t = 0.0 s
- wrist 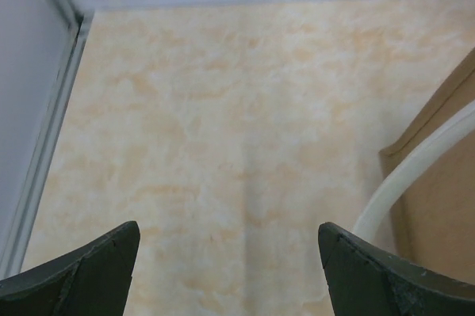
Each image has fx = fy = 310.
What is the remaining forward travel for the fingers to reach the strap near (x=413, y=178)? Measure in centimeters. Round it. ~3 centimetres
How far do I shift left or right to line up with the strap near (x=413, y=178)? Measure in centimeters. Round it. Right by 10 centimetres
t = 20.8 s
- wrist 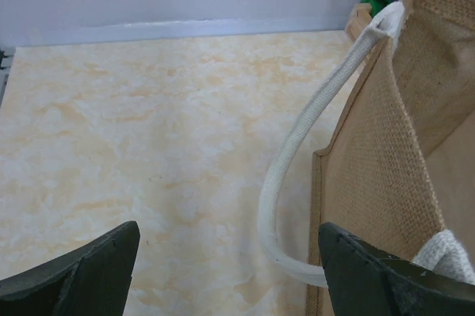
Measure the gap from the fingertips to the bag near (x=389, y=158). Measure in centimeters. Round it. ~9 centimetres
